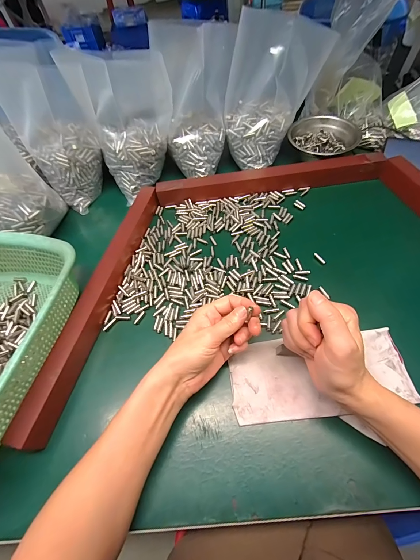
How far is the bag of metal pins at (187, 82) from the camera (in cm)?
43.8
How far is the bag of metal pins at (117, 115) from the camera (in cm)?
44.6
